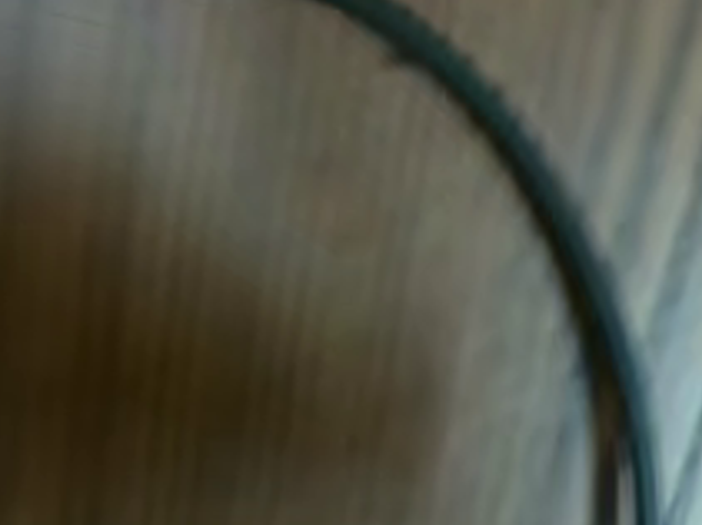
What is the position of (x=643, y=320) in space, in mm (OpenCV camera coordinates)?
(37, 7, 133)

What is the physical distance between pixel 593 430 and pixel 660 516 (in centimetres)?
1.6

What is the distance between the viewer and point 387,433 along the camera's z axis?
5.20 inches

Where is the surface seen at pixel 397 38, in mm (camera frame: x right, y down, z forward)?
(6, -25, 124)

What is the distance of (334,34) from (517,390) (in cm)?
4.7

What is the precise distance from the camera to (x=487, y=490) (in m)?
0.135

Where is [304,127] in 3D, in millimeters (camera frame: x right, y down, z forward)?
(-4, -15, 125)

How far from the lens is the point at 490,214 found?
0.129 m

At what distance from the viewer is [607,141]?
12.9cm

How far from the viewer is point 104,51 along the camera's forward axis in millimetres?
122

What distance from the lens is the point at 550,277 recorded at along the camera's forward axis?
0.131m

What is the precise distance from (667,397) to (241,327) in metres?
0.054

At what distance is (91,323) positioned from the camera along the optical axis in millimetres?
127

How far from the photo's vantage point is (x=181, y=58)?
0.123 metres

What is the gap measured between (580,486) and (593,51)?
54mm

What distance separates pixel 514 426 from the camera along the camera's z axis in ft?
0.438
